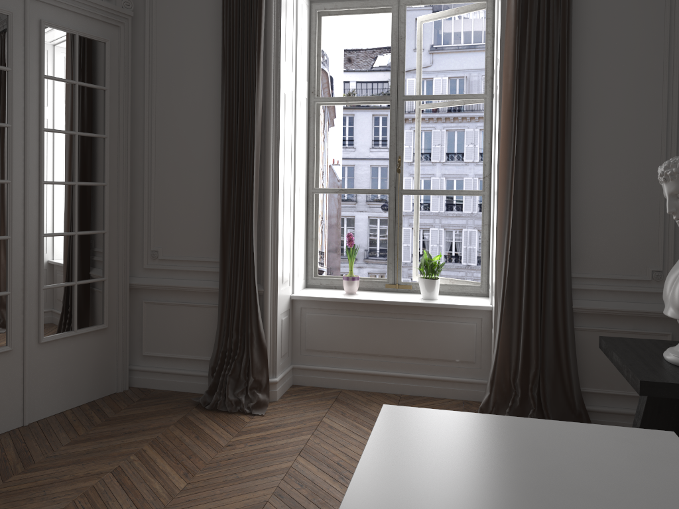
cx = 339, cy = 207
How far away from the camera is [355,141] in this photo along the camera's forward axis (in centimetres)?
753

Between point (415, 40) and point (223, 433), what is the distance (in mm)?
5454

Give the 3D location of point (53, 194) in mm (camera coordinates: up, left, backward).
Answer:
(80, 1835, -3759)

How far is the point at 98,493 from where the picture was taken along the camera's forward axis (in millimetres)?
2826

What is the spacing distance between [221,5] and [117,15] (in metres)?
0.73

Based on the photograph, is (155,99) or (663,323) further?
(155,99)

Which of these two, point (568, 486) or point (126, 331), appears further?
point (126, 331)

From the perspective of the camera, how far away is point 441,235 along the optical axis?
24.2 ft

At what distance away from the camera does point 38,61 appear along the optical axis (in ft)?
12.0

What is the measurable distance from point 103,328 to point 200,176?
4.13ft

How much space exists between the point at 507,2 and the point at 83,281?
331 cm

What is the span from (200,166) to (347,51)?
3839 millimetres

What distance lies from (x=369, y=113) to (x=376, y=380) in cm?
404

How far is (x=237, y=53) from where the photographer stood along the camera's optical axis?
4.08 meters

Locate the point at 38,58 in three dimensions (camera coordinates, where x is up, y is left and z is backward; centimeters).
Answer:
(92, 187, -364)

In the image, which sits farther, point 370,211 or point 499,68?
point 370,211

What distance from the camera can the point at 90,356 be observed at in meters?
4.04

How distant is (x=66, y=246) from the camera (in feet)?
12.6

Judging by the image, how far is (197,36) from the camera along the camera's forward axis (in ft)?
13.9

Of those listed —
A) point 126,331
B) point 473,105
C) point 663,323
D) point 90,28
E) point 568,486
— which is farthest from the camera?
point 473,105

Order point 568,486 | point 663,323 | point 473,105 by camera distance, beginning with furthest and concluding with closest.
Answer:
point 473,105 > point 663,323 > point 568,486

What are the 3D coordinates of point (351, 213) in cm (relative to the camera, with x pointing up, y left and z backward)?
(-9, -15, -755)

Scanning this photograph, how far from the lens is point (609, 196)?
12.0 feet
